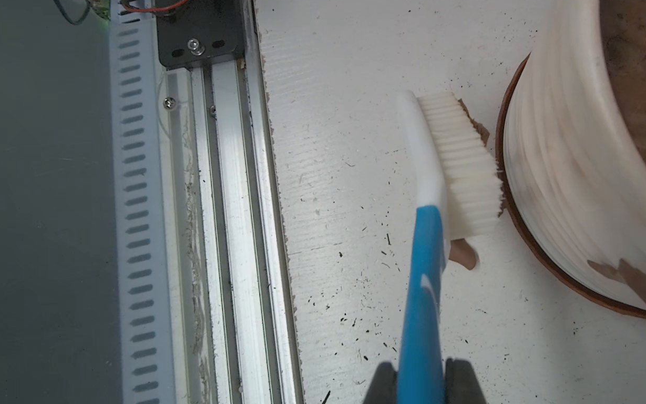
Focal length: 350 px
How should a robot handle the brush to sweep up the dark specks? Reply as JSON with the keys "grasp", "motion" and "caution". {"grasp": "hold the blue handle firmly", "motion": "lower the bristles onto the white surface and sweep the specks with light strokes", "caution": "avoid knocking the pot or pushing debris into the metal rails"}
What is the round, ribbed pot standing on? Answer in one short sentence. The pot is standing on a brown saucer-like base on the white surface.
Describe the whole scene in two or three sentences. A brush with a blue and white handle is held over a white surface scattered with small dark specks of debris. On the right is a pale, ribbed round pot with a brown rim at its base. On the left, metal rails and a slotted pale strip run along the edge of the surface, with a dark grey area beyond them.
Which object, point (15, 259) or the white-bristled brush @ (461, 164), has more distance to the camera? point (15, 259)
